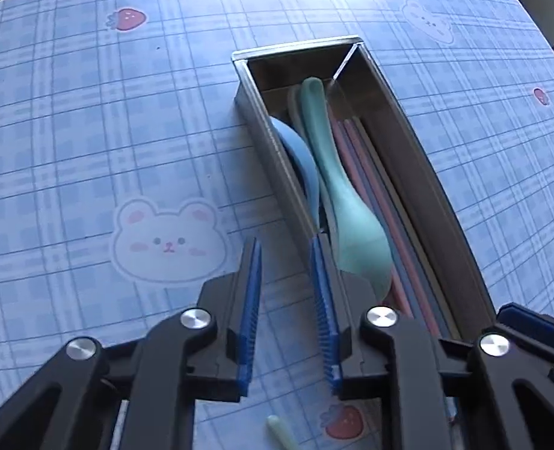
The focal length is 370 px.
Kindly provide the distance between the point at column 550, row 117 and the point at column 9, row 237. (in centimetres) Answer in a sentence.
The point at column 550, row 117 and the point at column 9, row 237 are 53.2 centimetres apart.

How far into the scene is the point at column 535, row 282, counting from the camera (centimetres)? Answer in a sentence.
Seen from the camera, the point at column 535, row 282 lies at a depth of 27.3 centimetres.

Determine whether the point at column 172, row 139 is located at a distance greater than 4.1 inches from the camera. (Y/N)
Y

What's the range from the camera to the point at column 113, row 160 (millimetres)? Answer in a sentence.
From the lens, the point at column 113, row 160 is about 211 millimetres away.

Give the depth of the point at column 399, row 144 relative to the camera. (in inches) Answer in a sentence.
The camera sees the point at column 399, row 144 at a depth of 9.1 inches.

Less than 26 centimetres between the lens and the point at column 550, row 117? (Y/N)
N

